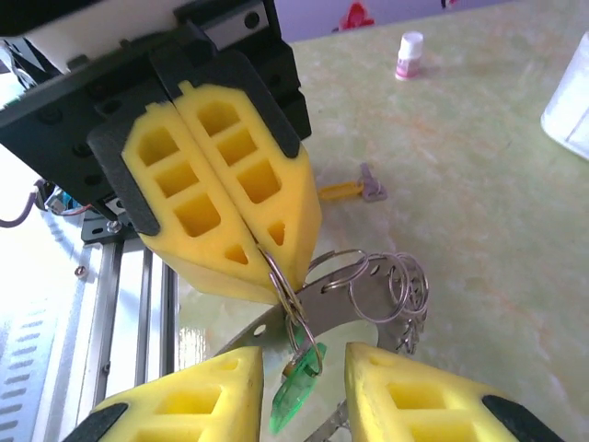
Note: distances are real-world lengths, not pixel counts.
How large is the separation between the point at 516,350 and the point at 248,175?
25.4 centimetres

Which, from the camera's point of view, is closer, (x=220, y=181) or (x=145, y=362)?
(x=220, y=181)

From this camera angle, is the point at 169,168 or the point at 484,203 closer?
the point at 169,168

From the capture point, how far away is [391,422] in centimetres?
5.8

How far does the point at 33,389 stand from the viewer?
0.878 ft

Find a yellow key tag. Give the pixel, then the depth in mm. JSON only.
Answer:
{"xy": [349, 191], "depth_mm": 355}

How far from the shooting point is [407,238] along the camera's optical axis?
321 mm

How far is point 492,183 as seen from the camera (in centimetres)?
35.1

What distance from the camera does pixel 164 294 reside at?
12.16 inches

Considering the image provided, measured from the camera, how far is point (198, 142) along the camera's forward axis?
10.0 centimetres

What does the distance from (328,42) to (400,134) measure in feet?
0.774

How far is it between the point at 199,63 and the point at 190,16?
0.075 feet

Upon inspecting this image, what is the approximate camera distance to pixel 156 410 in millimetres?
64

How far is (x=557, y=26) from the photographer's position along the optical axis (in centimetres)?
52.1

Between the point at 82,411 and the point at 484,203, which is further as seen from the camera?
the point at 484,203

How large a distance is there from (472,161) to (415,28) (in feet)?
0.989

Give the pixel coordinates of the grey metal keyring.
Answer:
(368, 286)

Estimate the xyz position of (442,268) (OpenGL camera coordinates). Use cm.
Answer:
(12.2, -3.9, -30.0)

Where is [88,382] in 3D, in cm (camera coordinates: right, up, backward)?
(-15.7, -12.2, -26.8)
